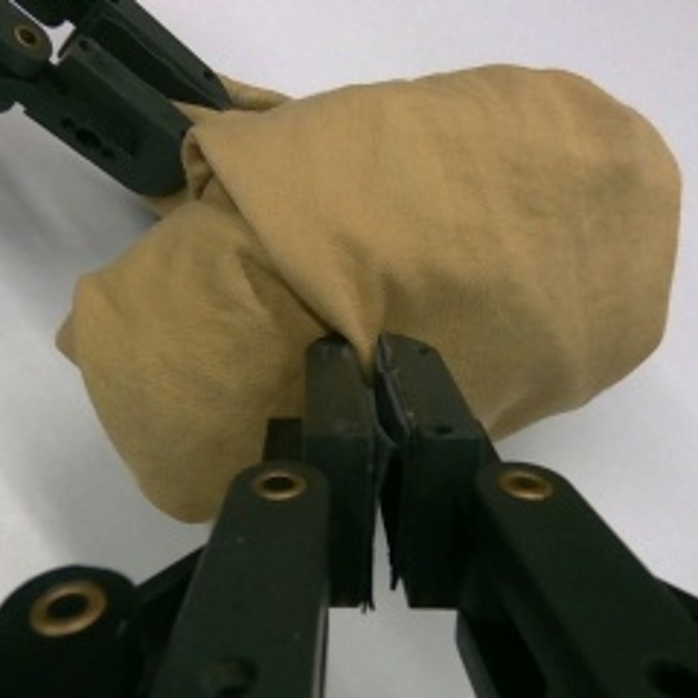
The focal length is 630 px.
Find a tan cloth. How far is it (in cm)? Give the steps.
Pixel: (440, 210)
Edges: (68, 353), (679, 184)
Apparent size = √((679 - 68)² + (353 - 184)²) = 634 px
True size ≈ 10.5 cm
Distance from the camera = focal length × true size / apparent size = 630 × 10.5 / 634 = 10.4 cm
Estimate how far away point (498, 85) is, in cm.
10.5
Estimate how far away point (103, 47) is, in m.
0.14
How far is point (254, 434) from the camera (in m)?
0.10
